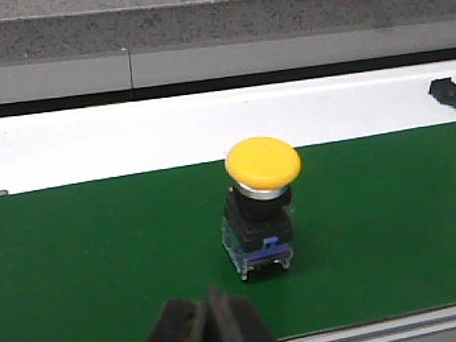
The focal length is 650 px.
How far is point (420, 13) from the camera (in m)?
0.61
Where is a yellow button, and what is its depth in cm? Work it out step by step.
Pixel: (263, 163)
Endpoints: (225, 163), (300, 163)
Apparent size = 300 - 225 = 75 px
True size ≈ 3.6 cm
Distance = focal length * true size / apparent size = 650 * 3.6 / 75 = 31.2 cm
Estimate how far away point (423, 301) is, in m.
0.35
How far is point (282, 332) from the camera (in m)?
0.34
